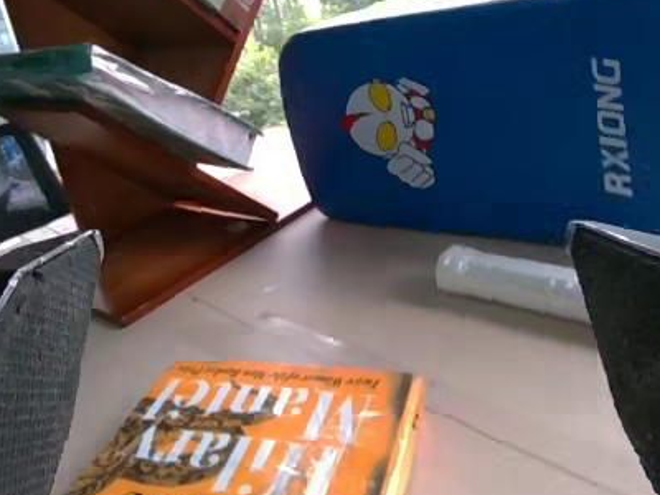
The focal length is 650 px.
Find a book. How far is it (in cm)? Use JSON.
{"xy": [245, 466], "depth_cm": 29.3}
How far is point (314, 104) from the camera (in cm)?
52.4
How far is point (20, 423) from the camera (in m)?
0.07
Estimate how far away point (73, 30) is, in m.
0.55
